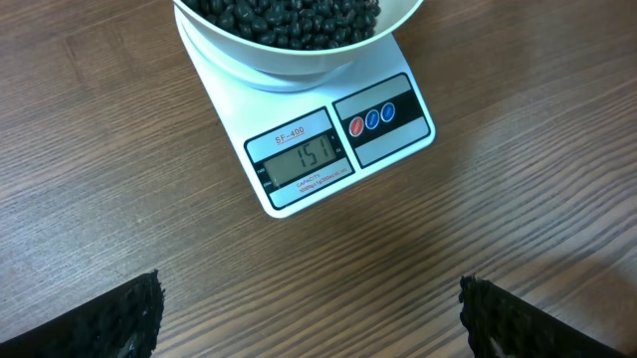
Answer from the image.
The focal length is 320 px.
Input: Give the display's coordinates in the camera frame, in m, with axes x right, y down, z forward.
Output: (-0.007, -0.019, 0.241)
